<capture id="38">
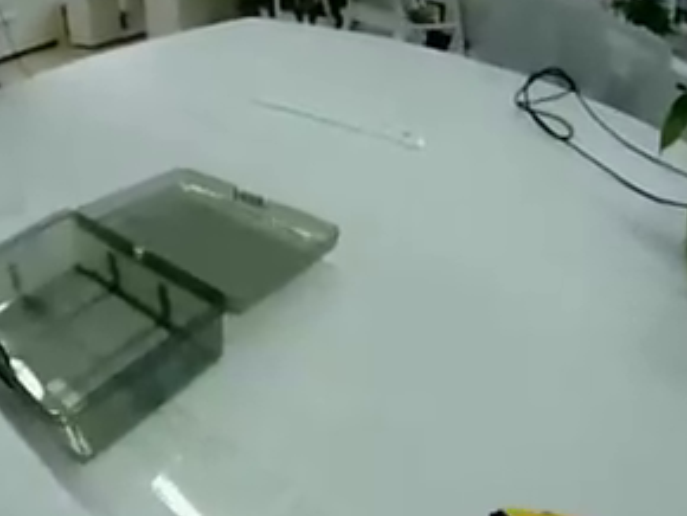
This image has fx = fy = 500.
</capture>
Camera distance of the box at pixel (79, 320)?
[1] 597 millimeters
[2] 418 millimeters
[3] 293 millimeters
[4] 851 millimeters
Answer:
3
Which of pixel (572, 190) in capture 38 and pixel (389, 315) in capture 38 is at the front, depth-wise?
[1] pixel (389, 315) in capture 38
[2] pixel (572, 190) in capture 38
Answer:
1
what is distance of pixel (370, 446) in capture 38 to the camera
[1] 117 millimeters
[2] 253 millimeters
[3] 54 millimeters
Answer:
2
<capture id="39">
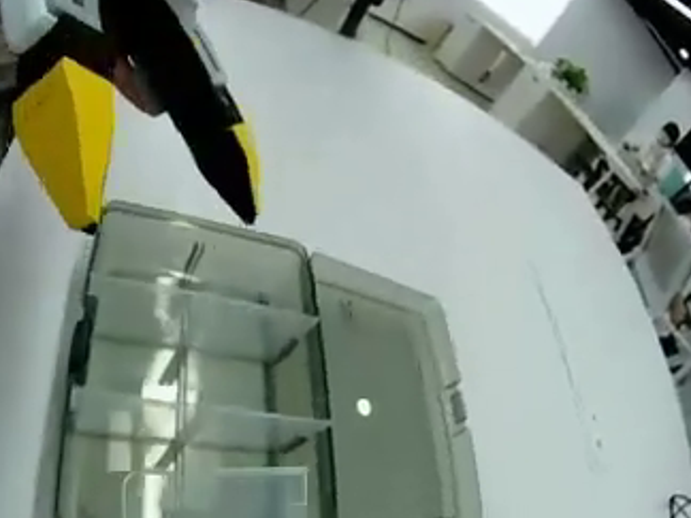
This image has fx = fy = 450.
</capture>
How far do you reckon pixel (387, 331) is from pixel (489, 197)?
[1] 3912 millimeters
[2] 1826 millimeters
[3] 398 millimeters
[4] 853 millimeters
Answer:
3
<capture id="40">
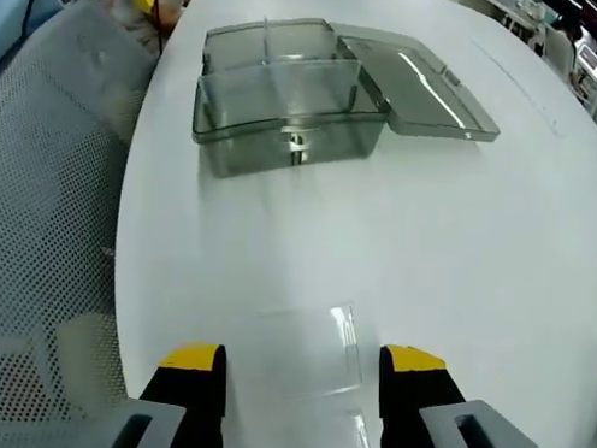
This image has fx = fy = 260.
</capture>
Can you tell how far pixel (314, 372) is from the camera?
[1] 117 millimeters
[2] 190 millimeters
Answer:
1
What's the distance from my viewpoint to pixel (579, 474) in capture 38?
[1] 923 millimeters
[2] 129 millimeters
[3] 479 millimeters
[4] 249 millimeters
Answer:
4
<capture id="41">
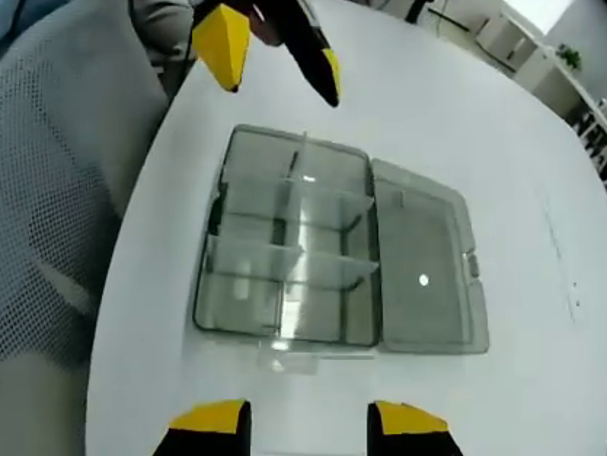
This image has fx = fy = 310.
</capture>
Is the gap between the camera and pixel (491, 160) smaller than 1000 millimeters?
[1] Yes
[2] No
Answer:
1
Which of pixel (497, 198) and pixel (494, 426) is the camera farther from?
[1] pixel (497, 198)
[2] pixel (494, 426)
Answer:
1
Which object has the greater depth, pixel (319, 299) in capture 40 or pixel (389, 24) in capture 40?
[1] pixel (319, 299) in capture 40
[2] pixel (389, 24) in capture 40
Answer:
2
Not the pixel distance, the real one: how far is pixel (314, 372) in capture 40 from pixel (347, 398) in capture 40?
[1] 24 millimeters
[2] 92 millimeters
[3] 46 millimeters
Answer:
1
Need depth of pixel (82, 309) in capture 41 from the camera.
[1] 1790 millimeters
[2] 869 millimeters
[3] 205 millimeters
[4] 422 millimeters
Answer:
3
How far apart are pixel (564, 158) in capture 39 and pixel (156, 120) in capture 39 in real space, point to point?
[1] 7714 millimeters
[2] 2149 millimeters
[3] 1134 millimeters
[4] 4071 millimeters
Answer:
4
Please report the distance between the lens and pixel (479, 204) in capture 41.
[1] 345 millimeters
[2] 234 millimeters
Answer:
1
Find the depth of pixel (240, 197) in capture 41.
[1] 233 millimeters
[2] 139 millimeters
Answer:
1
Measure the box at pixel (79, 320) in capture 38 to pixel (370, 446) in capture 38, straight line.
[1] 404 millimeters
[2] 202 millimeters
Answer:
2
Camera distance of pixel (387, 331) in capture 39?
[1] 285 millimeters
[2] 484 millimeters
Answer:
1
